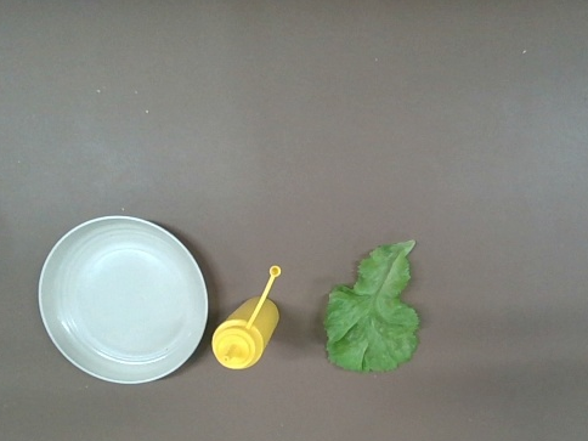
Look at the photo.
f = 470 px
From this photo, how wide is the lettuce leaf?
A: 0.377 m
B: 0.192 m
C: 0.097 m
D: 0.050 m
C
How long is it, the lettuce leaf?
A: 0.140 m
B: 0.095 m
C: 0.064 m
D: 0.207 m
A
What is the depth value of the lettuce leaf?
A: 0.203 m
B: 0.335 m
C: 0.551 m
C
